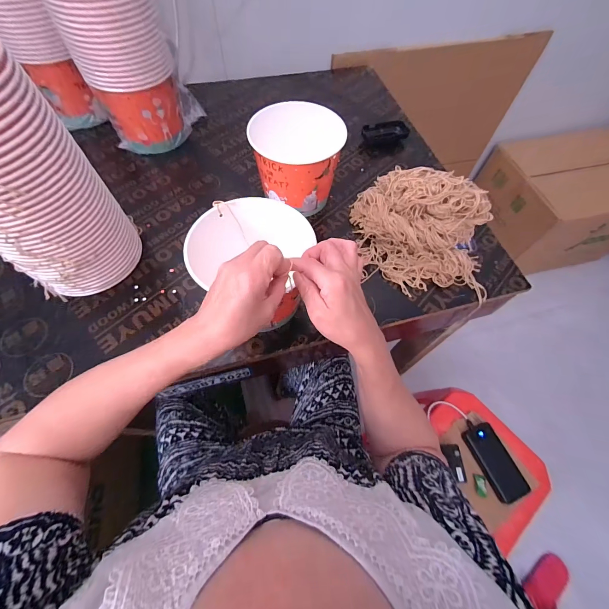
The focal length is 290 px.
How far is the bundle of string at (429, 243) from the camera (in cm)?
50.6
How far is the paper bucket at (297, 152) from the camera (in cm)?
53.6
